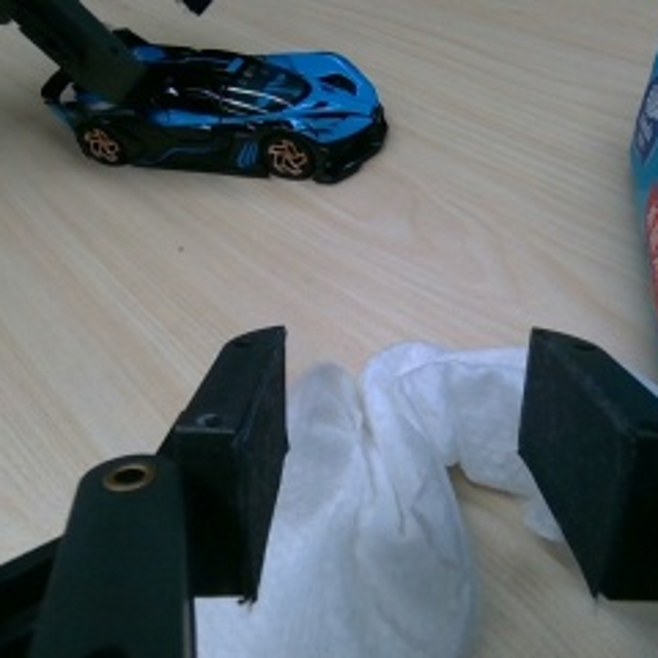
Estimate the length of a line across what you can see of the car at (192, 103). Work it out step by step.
Physical size ≈ 15.4 cm
Endpoints: (42, 92), (383, 119)
Size in the image = √((383 − 42)² + (119 − 92)²) = 342 px
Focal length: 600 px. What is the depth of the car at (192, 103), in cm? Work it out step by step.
Depth = focal length × physical size ÷ size in the image = 600 × 15.4 ÷ 342 = 27.0 cm
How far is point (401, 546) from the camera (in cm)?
14.3
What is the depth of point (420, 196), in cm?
23.8
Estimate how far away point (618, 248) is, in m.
0.207
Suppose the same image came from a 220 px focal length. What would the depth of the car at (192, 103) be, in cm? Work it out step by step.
Depth = focal length × physical size ÷ size in the image = 220 × 15.4 ÷ 342 = 9.9 cm
